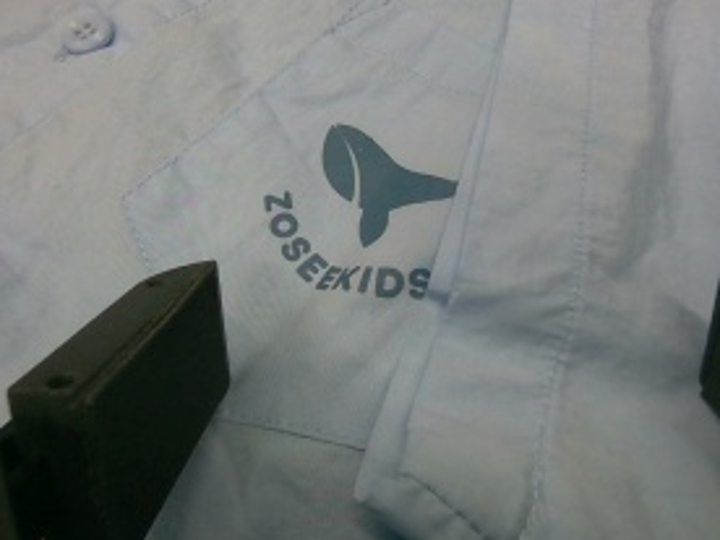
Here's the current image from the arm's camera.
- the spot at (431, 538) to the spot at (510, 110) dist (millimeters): 118
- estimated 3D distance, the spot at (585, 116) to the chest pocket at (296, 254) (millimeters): 91
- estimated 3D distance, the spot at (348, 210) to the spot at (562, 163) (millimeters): 61
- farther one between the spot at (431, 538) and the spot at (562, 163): spot at (562, 163)
